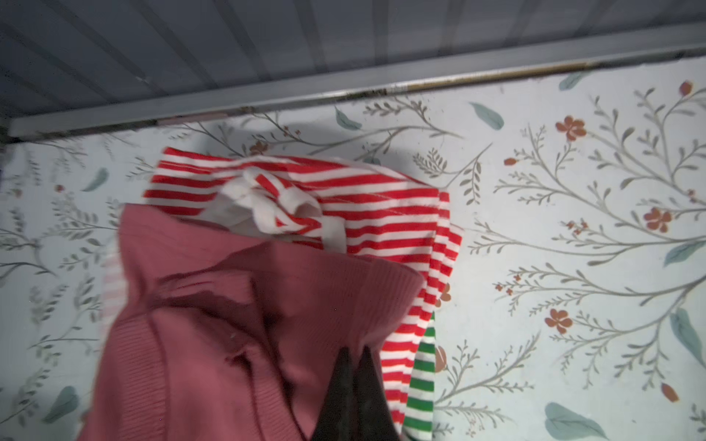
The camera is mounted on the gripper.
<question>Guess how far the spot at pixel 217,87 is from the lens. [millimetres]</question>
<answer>246 millimetres</answer>
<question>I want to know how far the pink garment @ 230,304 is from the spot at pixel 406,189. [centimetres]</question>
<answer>10.7 centimetres</answer>
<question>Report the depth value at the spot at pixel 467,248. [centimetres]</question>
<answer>17.1 centimetres</answer>
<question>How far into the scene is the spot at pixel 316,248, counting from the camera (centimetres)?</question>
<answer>12.5 centimetres</answer>
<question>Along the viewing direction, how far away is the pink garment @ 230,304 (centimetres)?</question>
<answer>12.1 centimetres</answer>
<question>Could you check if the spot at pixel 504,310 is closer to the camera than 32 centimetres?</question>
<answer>Yep</answer>
